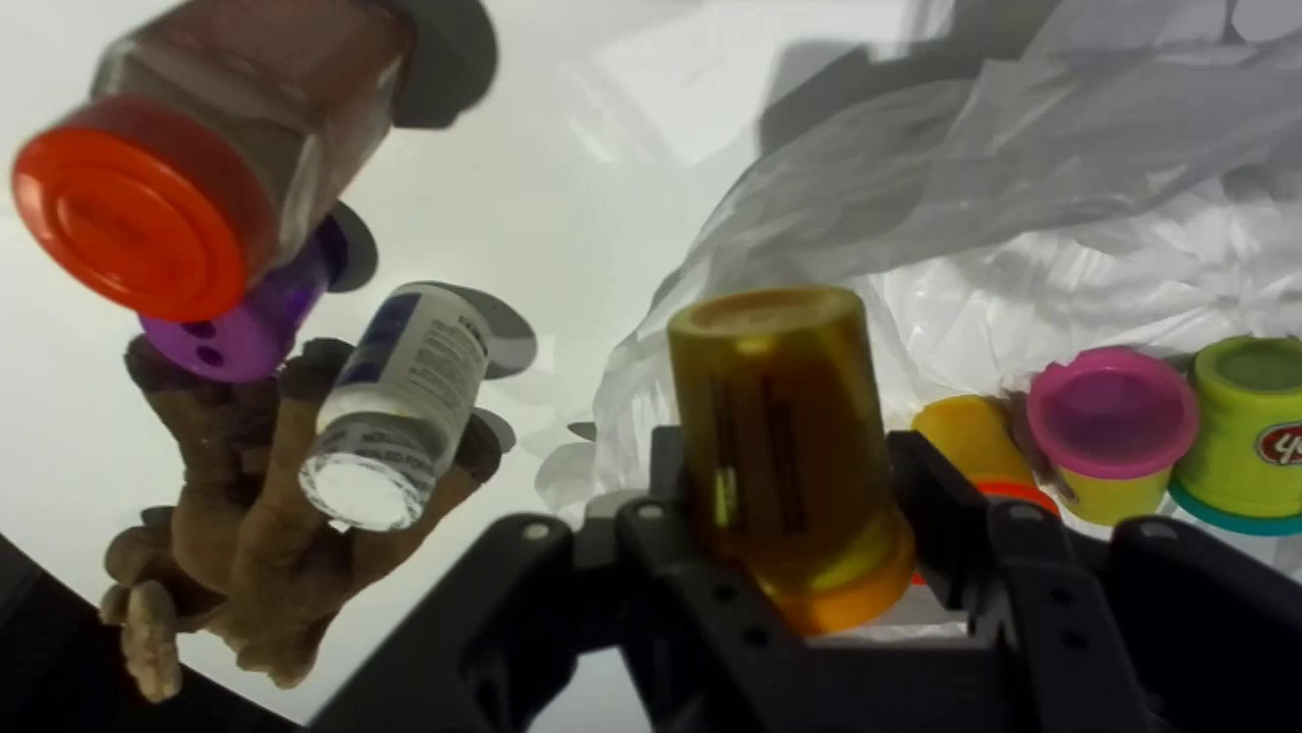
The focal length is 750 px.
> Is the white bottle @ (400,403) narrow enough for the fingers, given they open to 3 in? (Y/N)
Y
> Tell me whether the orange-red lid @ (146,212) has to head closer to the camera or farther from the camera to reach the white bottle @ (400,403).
farther
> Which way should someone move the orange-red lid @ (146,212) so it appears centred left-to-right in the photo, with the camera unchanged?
right
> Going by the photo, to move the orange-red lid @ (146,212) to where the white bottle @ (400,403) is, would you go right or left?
right
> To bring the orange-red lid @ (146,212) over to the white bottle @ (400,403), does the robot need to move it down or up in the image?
down
